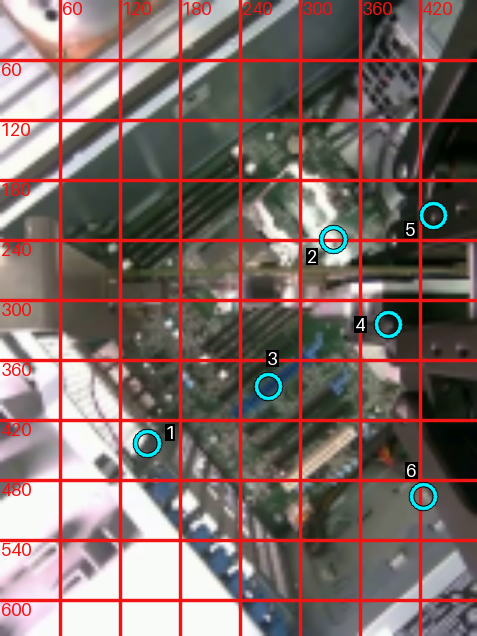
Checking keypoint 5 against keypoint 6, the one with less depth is keypoint 5.
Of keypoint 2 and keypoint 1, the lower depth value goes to keypoint 1.
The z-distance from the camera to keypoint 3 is 37.0 cm.
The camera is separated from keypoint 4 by 11.5 cm.
